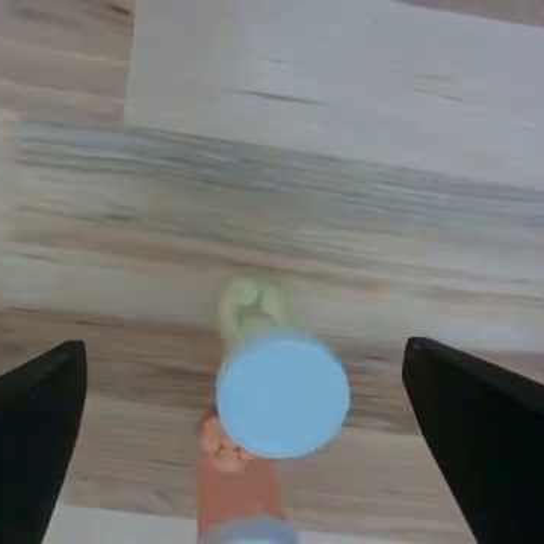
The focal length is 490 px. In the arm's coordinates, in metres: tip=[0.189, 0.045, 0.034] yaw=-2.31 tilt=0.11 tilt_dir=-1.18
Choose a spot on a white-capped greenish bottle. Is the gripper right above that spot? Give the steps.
White-capped greenish bottle: at (280, 395)
Spot straight below the gripper: (246, 361)
Error right in the image ≈ 0.004 m
Error up in the image ≈ -0.002 m
Image right, in the arm's axes = (cos(yaw), sin(yaw)) = (cos(-2.31), sin(-2.31)) = (-0.674, -0.739)
Image up, in the arm's axes = (-sin(yaw), cos(yaw)) = (0.739, -0.674)
Move = error right · image right + error up · image up = 0.004 · (-0.674, -0.739) + (-0.002) · (0.739, -0.674) = (-0.004, -0.002) m
New position = tip + move = (0.189, 0.045) + (-0.004, -0.002) = (0.185, 0.043) m
Distance to move = √((-0.004)² + (-0.002)²) = 0.004 m
Lined up (within 0.02 m)? 0.004 < 0.02, so yes
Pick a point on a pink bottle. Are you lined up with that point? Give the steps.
Pink bottle: at (227, 482)
Spot straight below the gripper: (246, 361)
Error right in the image ≈ -0.002 m
Error up in the image ≈ -0.045 m
Image right, in the arm's axes = (cos(yaw), sin(yaw)) = (cos(-2.31), sin(-2.31)) = (-0.674, -0.739)
Image up, in the arm's axes = (-sin(yaw), cos(yaw)) = (0.739, -0.674)
Move = error right · image right + error up · image up = -0.002 · (-0.674, -0.739) + (-0.045) · (0.739, -0.674) = (-0.032, 0.032) m
New position = tip + move = (0.189, 0.045) + (-0.032, 0.032) = (0.157, 0.077) m
Distance to move = √((-0.032)² + 0.032²) = 0.045 m
Lined up (within 0.02 m)? 0.045 ≥ 0.02, so no
